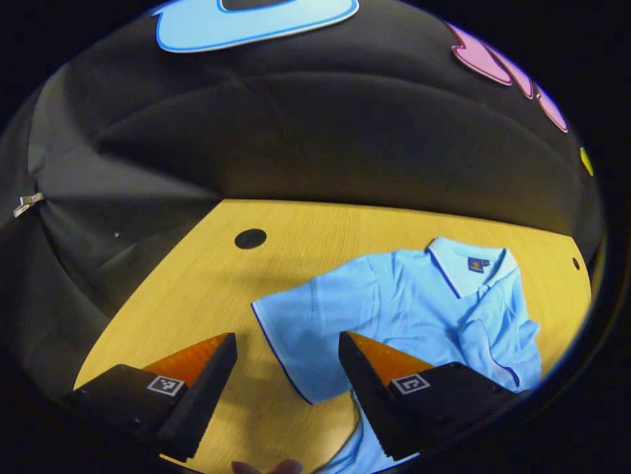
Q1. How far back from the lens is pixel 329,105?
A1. 8.8 inches

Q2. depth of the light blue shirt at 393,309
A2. 8.4 inches

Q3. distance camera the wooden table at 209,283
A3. 9.6 inches

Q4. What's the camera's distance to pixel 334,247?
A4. 11.8 inches

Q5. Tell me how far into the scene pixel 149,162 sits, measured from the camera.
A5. 11.8 inches

